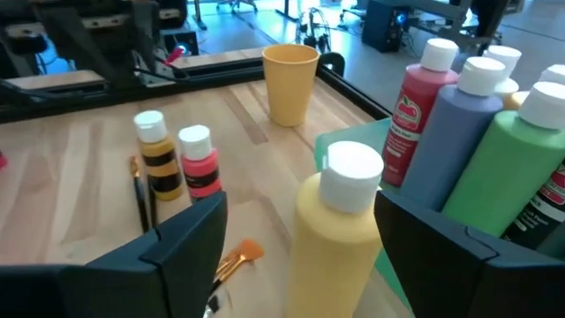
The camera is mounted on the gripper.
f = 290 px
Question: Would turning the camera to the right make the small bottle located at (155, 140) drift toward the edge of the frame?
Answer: yes

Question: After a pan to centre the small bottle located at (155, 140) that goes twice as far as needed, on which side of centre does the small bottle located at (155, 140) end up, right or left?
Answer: right

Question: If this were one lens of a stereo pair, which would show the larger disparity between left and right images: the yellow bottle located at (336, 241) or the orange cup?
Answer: the yellow bottle

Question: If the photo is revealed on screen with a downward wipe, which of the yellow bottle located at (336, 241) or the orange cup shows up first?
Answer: the orange cup

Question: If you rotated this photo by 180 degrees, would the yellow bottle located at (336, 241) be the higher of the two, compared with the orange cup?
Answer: yes

